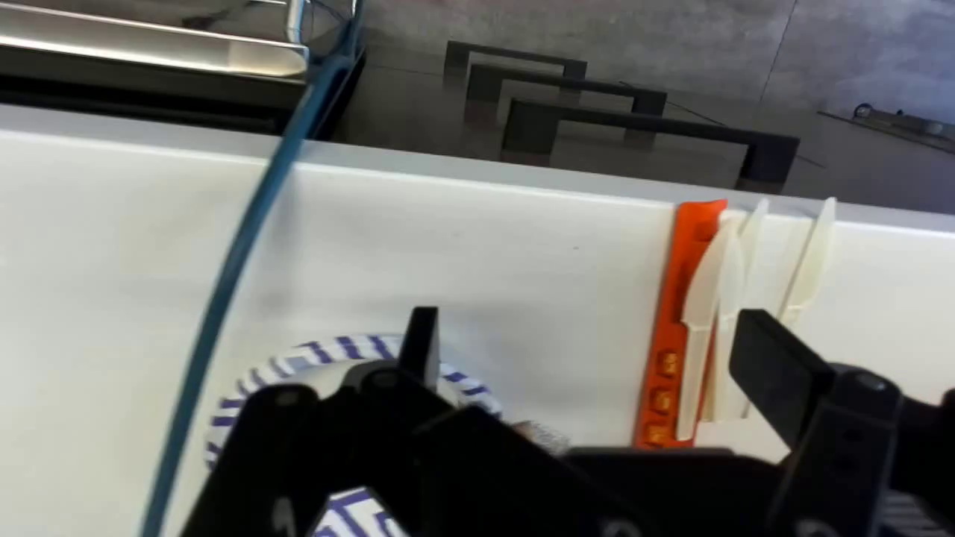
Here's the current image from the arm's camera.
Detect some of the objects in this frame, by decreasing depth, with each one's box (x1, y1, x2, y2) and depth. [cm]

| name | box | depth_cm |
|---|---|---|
| blue patterned paper plate | [204, 335, 501, 537] | 32.3 |
| white plastic knife | [777, 198, 836, 330] | 31.5 |
| white plastic knife | [676, 222, 738, 441] | 29.8 |
| orange box | [632, 200, 727, 449] | 28.9 |

